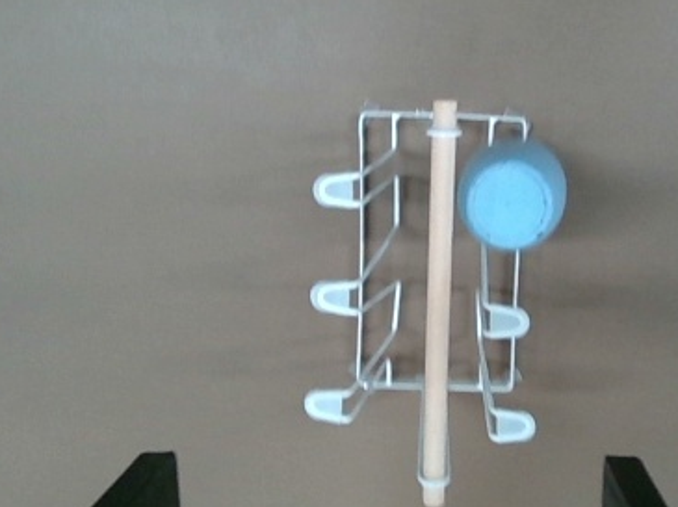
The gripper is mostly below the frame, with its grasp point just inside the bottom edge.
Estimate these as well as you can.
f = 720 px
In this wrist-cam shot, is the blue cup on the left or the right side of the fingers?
The answer is right.

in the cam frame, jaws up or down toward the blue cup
Up, in the image.

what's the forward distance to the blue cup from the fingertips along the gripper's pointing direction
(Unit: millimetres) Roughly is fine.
Around 269mm forward.

